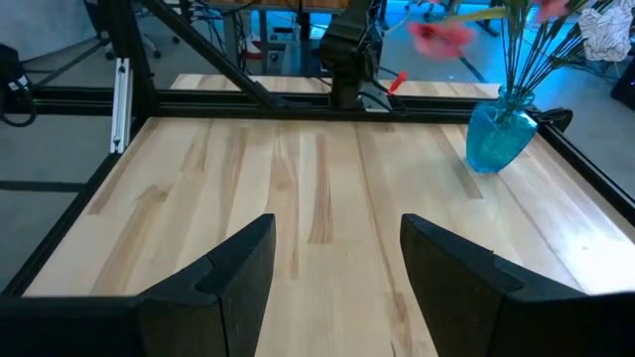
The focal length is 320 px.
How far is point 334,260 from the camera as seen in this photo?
14.41 inches

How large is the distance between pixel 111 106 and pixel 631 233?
0.812 metres

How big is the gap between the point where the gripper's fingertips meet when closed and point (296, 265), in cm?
26.5

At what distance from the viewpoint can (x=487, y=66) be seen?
10.168 feet

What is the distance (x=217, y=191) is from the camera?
1.452 ft

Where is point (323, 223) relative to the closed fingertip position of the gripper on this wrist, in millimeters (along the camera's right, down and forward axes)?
(0, 43, 298)

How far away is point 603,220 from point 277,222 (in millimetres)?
440

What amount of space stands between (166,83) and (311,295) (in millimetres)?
538

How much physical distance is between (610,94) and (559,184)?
326.2cm

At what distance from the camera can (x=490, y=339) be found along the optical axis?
0.064 m

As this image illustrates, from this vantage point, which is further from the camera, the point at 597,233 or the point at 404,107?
the point at 404,107

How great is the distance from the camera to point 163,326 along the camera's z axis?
0.037 m

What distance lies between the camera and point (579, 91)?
9.237ft

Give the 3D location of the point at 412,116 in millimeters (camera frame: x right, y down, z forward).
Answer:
(181, -109, 603)

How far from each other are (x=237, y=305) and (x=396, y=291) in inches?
12.17

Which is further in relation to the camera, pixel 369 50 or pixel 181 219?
pixel 369 50

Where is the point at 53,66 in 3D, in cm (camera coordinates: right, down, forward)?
(-225.0, -92.3, 272.8)

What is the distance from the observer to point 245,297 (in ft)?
0.229

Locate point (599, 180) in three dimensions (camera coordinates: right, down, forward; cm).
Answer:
(42.9, 1.0, 48.1)

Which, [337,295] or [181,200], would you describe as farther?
[181,200]

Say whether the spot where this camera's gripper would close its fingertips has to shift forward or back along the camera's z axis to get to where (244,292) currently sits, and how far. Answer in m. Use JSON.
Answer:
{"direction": "back", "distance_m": 0.040}

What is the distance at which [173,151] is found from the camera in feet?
1.661

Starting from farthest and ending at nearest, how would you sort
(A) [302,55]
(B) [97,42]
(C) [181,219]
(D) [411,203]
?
(B) [97,42], (A) [302,55], (D) [411,203], (C) [181,219]

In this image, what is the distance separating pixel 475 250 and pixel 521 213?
433 mm

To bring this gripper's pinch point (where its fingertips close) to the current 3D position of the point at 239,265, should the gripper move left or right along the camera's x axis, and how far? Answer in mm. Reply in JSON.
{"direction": "left", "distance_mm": 27}

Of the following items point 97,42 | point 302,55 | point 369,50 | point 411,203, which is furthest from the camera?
point 97,42

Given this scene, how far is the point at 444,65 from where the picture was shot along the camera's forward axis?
10.066ft
